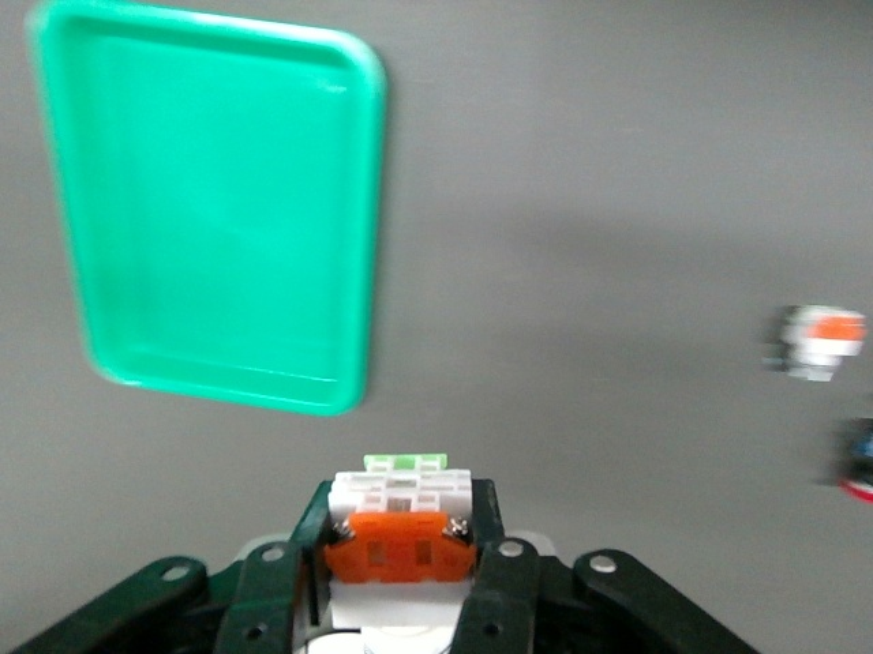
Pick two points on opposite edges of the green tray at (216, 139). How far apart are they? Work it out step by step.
True size ≈ 26.7 cm
Edge pixels: (61, 196), (375, 217)
Size in the image = √((375 − 61)² + (217 − 196)²) = 315 px
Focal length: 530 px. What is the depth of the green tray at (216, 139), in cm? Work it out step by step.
Distance = focal length × true size ÷ size in the image = 530 × 26.7 ÷ 315 = 44.9 cm
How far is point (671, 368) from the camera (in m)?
0.49
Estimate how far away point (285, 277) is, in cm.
48.6
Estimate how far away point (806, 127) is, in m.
0.40
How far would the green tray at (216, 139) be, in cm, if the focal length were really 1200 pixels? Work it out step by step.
Distance = focal length × true size ÷ size in the image = 1200 × 26.7 ÷ 315 = 101.7 cm
